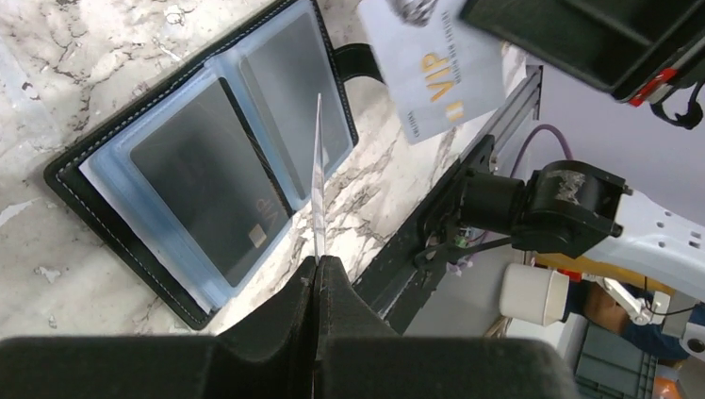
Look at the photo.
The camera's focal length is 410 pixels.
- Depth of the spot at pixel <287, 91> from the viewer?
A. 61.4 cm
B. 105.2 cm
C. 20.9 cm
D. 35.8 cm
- C.
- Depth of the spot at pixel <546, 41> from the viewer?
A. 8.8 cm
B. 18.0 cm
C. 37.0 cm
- B.
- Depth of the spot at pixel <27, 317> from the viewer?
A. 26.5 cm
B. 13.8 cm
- B.
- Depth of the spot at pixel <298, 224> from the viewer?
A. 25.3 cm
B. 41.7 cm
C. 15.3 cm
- A.
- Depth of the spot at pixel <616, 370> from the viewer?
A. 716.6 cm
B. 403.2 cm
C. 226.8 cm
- C.
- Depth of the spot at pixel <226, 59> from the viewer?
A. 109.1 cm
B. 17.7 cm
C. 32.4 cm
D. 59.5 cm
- B.
